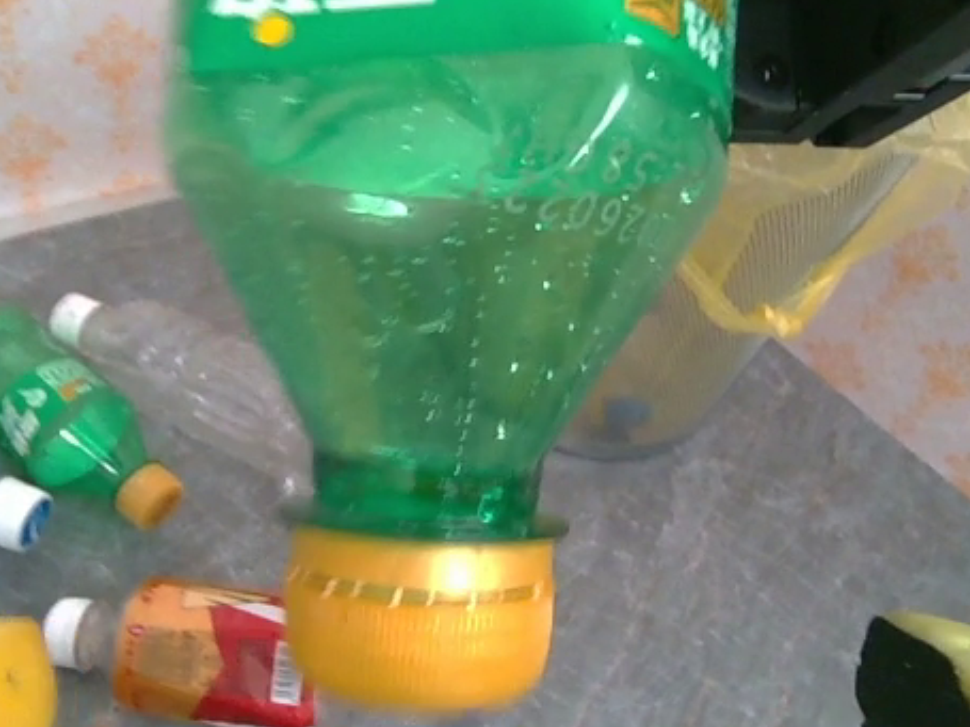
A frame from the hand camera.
Q1. Does the green plastic bottle at (50, 412) or the yellow cap at (399, 625) sit farther from the camera?
A: the yellow cap
B: the green plastic bottle
A1. B

Q2. What's the physical length of the yellow cap at (399, 625)?
A: 27 mm
B: 17 mm
A2. A

Q3. I'd like to know the width of the yellow cap at (399, 625). I need it in mm.
A3. 17 mm

